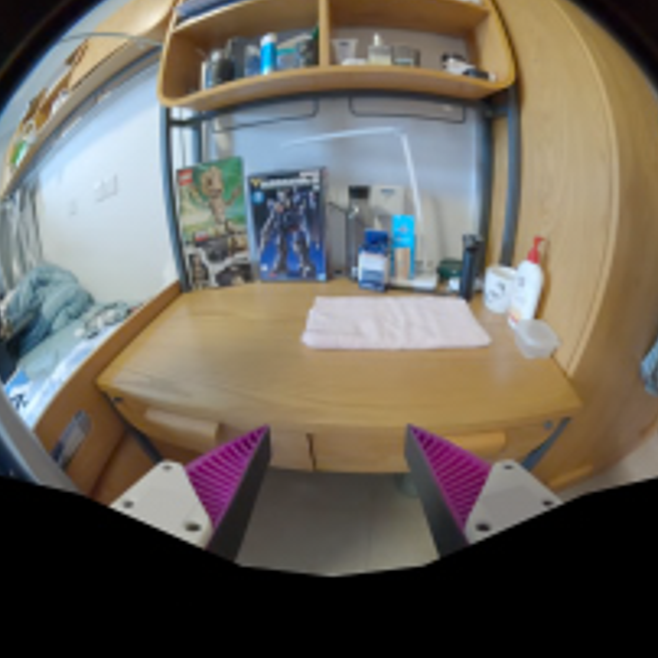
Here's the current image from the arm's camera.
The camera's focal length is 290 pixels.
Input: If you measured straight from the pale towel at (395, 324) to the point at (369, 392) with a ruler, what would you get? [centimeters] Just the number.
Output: 19.1
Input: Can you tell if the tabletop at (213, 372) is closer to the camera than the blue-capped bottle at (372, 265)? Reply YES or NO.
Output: YES
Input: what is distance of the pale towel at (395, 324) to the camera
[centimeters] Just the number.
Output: 55.5
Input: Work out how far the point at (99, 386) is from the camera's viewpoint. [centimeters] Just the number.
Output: 42.9
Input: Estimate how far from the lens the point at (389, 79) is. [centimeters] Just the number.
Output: 43.5
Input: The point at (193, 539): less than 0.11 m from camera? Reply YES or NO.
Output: YES
